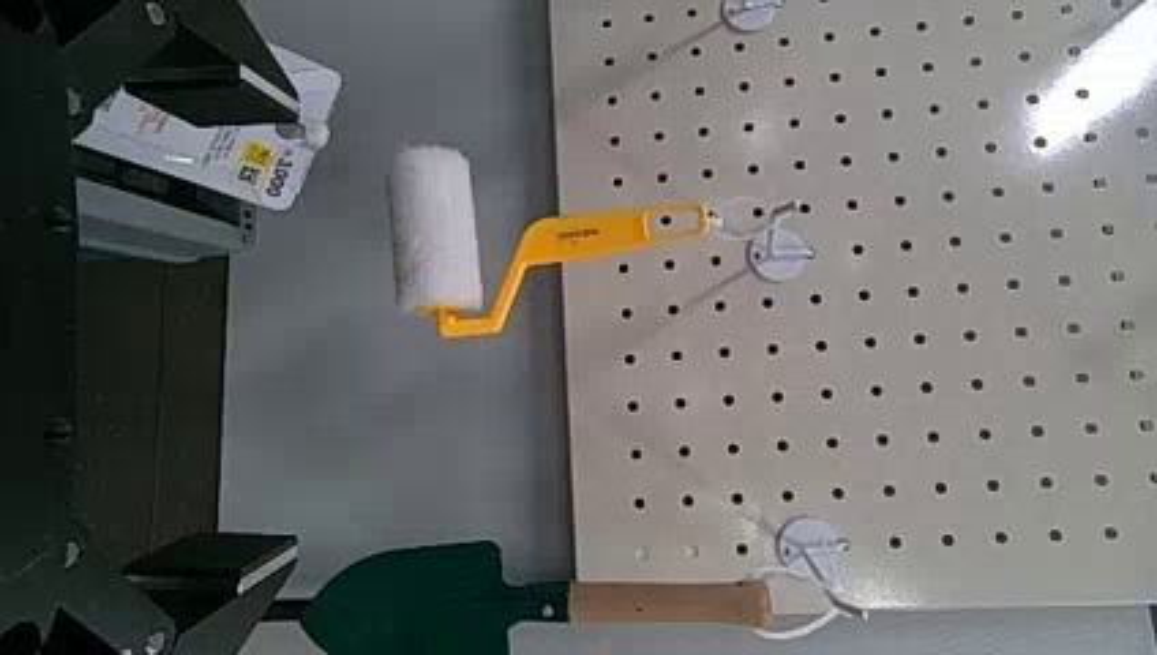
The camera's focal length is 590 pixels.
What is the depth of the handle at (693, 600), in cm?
25.5
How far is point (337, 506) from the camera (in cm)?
40.7
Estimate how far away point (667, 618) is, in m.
0.259
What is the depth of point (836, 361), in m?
0.354
